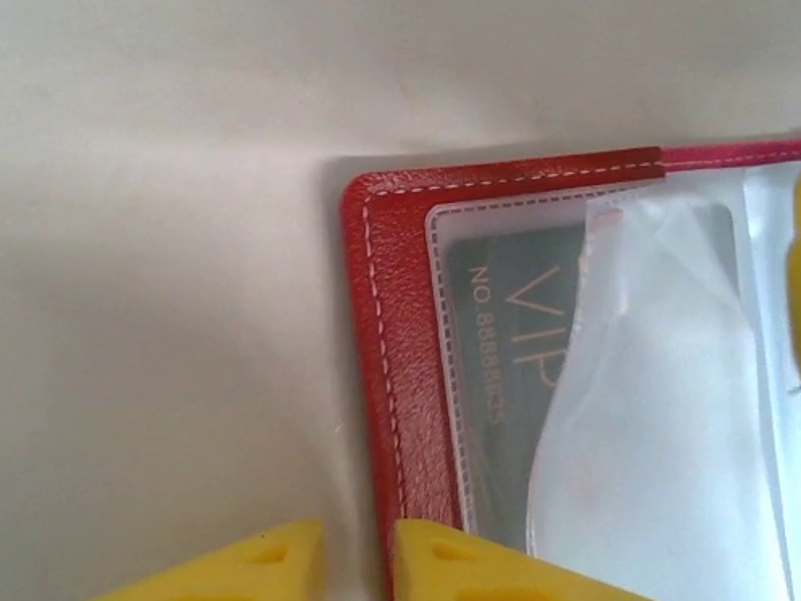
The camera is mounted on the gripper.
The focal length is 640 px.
Query: If I exchange the positions of the red wallet @ [385, 207] and the black card @ [511, 282], which way does the black card @ [511, 282] travel in this photo, right or left?
Result: left
Query: For someone standing across from the camera and looking straight back at it, is the red wallet @ [385, 207] to the left or right of the black card @ [511, 282]?
Result: right
